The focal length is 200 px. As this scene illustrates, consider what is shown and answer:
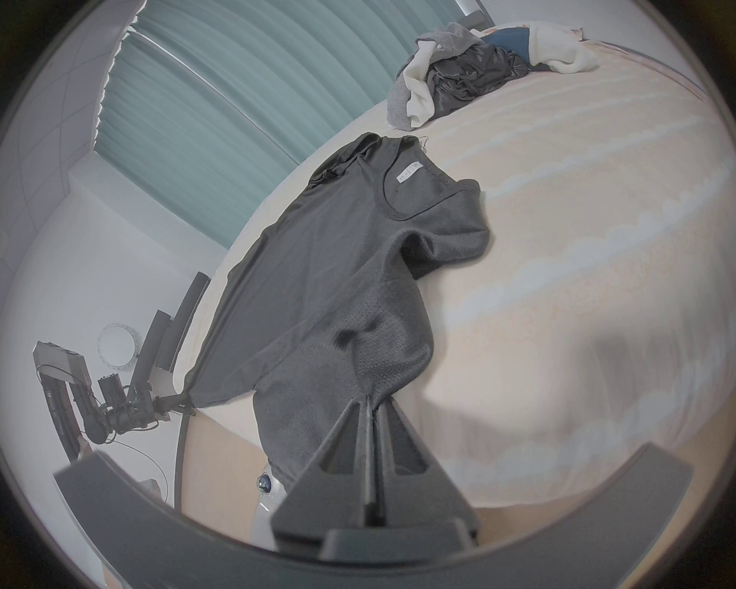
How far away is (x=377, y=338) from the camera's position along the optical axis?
4.23 inches

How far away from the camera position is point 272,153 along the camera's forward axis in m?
1.39

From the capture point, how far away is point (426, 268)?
0.12 metres

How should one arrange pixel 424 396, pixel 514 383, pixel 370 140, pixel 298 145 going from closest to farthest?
1. pixel 514 383
2. pixel 424 396
3. pixel 370 140
4. pixel 298 145

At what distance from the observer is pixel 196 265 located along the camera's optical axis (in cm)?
196.9

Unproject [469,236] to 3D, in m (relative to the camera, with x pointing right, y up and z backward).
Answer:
(0.059, 0.033, -0.105)

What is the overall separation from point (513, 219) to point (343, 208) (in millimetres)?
196

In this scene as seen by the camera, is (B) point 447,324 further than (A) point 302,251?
No

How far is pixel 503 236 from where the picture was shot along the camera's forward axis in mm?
100

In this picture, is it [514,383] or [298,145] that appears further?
[298,145]

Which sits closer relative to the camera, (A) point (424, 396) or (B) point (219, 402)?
(A) point (424, 396)

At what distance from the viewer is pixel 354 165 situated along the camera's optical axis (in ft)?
1.00

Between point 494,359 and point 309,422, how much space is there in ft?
0.40

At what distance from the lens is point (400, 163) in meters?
0.21

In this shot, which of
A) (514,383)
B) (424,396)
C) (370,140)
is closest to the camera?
(514,383)

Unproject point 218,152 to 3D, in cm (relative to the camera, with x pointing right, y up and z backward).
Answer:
(-136.1, 129.7, -130.2)

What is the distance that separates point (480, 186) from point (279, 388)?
0.759 feet

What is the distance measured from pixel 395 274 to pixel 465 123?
0.25 meters

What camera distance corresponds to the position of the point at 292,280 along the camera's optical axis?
233mm

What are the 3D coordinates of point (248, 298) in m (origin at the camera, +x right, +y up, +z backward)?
(-0.200, -0.007, -0.307)

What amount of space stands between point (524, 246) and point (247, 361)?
0.28m

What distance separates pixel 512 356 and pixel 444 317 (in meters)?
0.04

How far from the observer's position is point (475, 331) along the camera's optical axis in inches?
3.44
